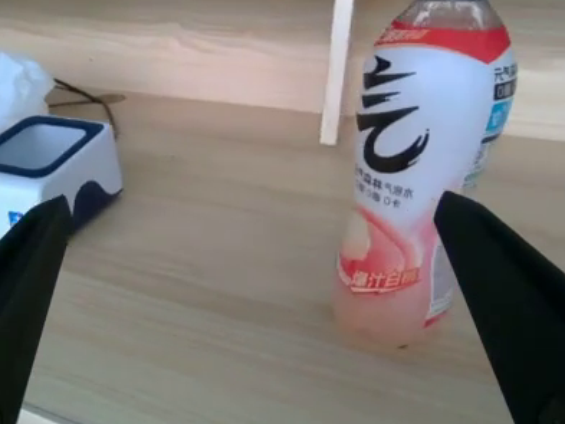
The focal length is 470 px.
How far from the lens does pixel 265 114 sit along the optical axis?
63.5 cm

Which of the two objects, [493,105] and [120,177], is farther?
[120,177]

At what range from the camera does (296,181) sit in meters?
0.47

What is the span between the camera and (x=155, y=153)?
527mm

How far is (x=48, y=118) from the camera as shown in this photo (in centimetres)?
41.6

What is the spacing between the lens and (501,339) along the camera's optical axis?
0.328 feet

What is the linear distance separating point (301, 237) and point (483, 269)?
0.28 meters

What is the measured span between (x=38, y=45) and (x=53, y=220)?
0.76 metres

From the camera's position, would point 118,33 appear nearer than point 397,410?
No

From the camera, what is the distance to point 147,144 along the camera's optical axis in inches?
21.58

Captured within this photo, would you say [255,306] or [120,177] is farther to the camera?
[120,177]

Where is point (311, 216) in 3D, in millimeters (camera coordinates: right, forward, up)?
(23, 419, -4)

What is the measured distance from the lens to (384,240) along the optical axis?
25.4 cm

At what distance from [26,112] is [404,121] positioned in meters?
0.44

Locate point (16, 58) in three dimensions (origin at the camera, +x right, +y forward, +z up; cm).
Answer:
(-33.9, 57.0, 19.7)

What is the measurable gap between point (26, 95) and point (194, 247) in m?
0.30

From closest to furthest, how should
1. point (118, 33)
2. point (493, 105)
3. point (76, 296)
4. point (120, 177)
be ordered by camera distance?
point (493, 105) < point (76, 296) < point (120, 177) < point (118, 33)

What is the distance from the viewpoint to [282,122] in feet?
2.01

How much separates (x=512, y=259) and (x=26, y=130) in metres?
0.41

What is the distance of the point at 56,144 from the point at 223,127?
0.25m

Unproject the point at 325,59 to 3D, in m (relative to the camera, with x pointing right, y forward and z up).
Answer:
(0.052, 0.624, 0.194)

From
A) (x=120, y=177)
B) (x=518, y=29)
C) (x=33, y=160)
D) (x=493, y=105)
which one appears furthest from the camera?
(x=518, y=29)

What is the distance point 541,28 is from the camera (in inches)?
21.12
